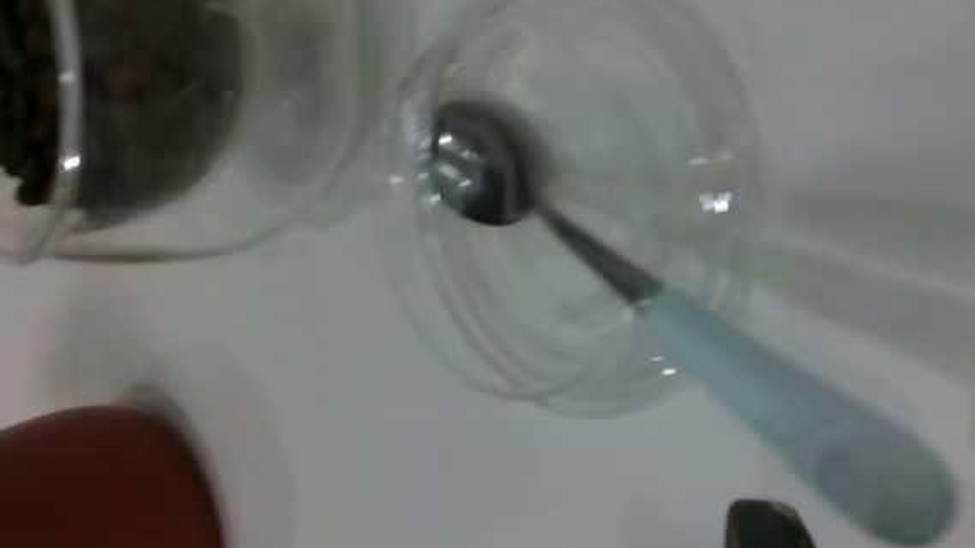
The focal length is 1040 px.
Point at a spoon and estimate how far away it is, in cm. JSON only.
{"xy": [878, 471], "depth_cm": 17.7}
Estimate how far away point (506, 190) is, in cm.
21.7
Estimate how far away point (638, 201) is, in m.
0.205
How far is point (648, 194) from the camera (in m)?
0.203
